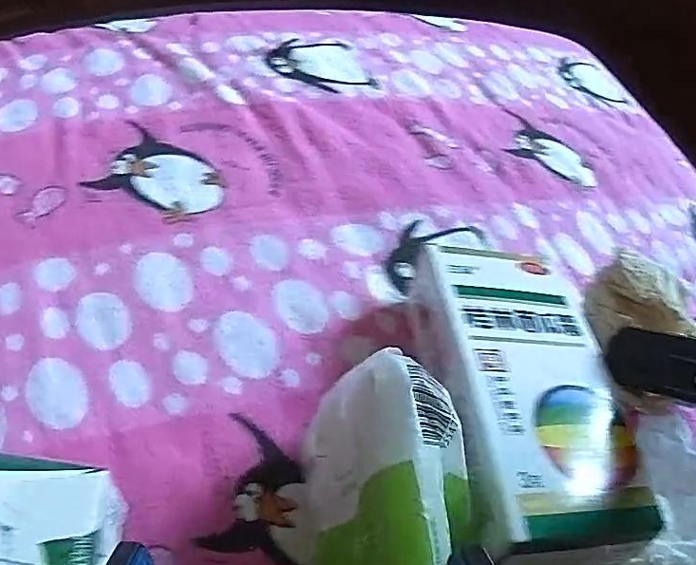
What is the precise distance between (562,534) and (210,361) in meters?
0.112

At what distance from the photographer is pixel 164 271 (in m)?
0.190

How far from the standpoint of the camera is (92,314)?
174 mm

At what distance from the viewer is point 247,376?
174 millimetres

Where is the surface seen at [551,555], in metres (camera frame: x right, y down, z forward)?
(0.050, 0.062, 0.123)

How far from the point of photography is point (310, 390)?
177mm

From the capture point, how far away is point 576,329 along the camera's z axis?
0.175 meters

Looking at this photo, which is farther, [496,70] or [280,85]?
[496,70]

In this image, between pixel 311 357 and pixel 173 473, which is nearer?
pixel 173 473

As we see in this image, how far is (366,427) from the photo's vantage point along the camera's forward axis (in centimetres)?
13.0

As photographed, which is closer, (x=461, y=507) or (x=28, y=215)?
(x=461, y=507)

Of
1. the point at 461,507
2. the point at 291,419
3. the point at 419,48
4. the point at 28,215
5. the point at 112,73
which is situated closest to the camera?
the point at 461,507

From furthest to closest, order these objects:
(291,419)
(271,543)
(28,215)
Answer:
(28,215) > (291,419) > (271,543)

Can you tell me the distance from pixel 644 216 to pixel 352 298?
0.587 feet

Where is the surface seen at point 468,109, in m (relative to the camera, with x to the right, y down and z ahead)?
(0.062, -0.091, 0.292)

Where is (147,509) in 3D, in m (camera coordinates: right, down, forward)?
(-0.054, 0.060, 0.143)

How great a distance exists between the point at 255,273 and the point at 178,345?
38 millimetres

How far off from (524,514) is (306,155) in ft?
0.547

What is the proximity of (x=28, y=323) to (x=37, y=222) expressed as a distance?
0.043 meters

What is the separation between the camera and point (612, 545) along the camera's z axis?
0.125 m

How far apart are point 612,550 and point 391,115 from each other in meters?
0.209

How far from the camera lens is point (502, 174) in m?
0.265

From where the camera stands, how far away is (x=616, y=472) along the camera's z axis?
0.137m
